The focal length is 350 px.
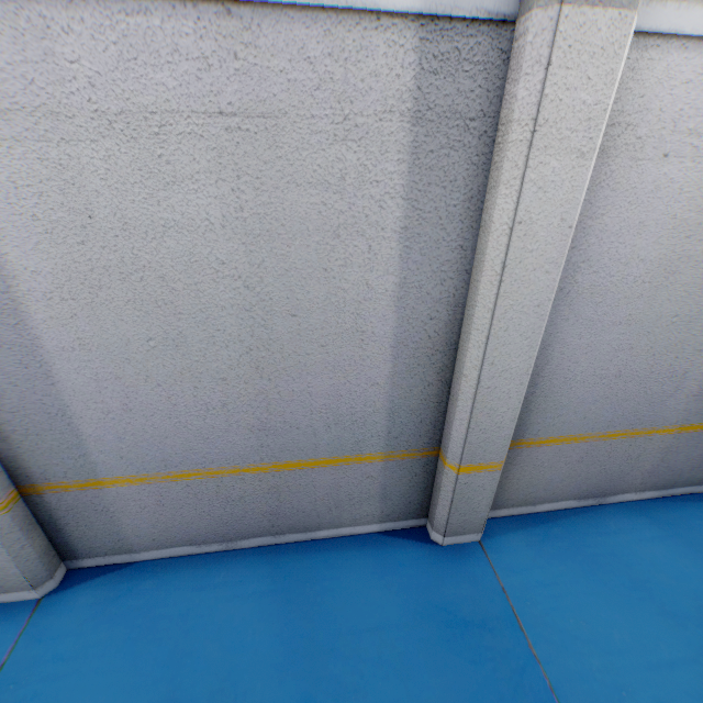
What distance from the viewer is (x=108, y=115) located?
176cm

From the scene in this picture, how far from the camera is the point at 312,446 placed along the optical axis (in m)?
2.96

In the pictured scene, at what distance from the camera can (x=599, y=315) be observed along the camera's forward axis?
9.04 feet

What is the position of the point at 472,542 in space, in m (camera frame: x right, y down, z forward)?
(1.22, 1.92, 3.54)

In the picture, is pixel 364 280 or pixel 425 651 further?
pixel 425 651

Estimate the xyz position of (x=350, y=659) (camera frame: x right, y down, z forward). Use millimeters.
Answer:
(-4, 2356, 2688)

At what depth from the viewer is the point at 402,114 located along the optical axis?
76.2 inches

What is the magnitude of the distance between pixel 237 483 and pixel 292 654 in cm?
134

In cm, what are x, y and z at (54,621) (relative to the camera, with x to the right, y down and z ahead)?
(-243, 221, 288)

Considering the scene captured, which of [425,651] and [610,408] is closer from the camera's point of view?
[425,651]

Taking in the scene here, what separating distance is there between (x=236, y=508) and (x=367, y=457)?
50.1 inches

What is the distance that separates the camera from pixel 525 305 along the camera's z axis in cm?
235

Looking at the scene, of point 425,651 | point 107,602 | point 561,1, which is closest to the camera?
point 561,1

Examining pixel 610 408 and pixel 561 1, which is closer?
pixel 561 1

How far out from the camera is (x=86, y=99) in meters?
1.72

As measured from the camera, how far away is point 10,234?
1939 mm

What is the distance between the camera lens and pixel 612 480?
149 inches

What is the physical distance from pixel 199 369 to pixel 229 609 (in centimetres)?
211

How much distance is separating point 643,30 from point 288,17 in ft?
6.26

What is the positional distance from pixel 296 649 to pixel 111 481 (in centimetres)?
197

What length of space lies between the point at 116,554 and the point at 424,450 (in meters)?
2.98

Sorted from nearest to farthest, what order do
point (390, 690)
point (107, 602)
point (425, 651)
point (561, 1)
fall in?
point (561, 1), point (390, 690), point (425, 651), point (107, 602)

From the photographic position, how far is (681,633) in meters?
2.88
